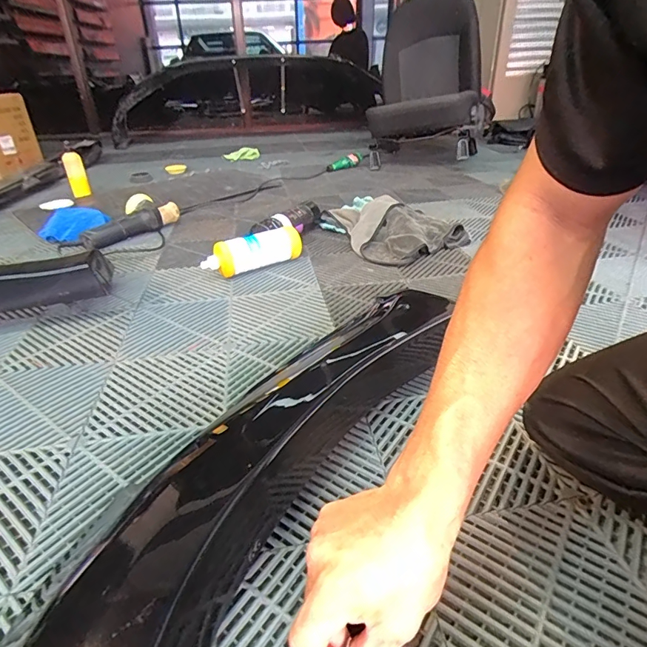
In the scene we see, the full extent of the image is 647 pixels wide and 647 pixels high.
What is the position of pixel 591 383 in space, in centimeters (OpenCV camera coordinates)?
(28.0, 6.3, 44.8)

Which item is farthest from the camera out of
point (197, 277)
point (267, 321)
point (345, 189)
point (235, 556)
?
point (345, 189)

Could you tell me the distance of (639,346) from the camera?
1.468 ft

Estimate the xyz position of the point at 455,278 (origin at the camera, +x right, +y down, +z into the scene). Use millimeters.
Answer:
(303, -103, 981)

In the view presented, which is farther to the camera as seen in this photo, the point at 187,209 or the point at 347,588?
the point at 187,209

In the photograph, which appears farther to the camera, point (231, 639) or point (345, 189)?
point (345, 189)

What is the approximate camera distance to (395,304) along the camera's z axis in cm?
72.5

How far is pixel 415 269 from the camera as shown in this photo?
1.039 metres

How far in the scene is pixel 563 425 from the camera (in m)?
0.465

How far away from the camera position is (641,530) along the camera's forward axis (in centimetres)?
44.9

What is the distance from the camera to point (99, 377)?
0.707m

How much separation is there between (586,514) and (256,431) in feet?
1.301

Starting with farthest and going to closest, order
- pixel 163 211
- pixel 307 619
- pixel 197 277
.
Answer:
pixel 163 211
pixel 197 277
pixel 307 619

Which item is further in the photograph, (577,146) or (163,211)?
(163,211)

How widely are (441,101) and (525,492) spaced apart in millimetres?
1790

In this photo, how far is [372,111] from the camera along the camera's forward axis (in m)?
1.901

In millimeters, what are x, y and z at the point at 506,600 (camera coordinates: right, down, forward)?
(171, 259, 400)

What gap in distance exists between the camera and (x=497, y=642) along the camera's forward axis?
37.4 cm

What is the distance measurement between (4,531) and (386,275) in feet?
2.638

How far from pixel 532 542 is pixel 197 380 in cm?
51.2

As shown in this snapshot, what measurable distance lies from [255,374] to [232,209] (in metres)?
0.900

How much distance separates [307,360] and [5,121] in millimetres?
1989

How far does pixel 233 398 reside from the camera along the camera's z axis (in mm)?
655
